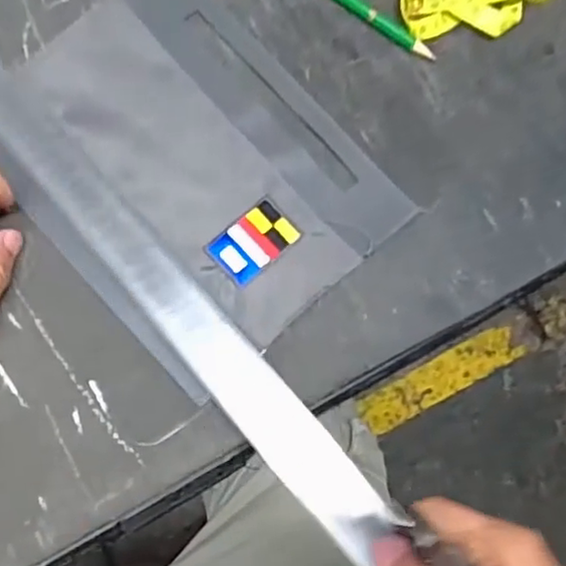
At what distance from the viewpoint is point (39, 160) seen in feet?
1.22

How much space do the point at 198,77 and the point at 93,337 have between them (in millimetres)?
172

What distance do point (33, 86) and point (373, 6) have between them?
0.22 meters

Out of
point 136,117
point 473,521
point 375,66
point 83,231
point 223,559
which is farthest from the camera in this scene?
point 223,559

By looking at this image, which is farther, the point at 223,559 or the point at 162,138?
the point at 223,559

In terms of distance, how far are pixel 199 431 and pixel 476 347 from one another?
43.72 inches

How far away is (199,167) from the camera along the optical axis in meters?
0.39

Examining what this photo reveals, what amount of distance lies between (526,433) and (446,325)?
3.428 ft

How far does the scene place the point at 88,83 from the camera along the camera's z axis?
39.6 cm

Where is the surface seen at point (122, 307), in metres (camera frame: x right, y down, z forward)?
(-0.091, 0.015, 0.352)

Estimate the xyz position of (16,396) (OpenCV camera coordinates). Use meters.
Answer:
(-0.149, 0.063, 0.332)

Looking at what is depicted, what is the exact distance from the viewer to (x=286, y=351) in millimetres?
363

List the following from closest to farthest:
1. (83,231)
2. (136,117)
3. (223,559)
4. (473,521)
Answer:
(473,521) → (83,231) → (136,117) → (223,559)

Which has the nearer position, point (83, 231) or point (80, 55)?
point (83, 231)

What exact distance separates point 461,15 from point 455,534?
31.6 cm

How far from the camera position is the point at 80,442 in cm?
32.9

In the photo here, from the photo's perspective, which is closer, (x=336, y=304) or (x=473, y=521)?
(x=473, y=521)

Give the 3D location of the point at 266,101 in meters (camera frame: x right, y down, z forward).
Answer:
(-0.013, -0.105, 0.416)

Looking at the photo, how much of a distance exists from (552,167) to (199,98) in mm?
222

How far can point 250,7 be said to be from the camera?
1.435 ft

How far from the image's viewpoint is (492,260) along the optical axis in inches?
16.29

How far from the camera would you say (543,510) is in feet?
4.17

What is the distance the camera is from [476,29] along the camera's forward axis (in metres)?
0.46
